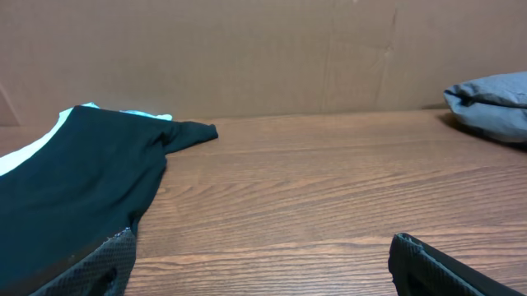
How far does the arm still need to advance before the fingertips are even with the black fabric near (77, 192)?
Answer: ~219 millimetres
sideways offset the black fabric near (77, 192) vs gripper
Answer: left 248 millimetres
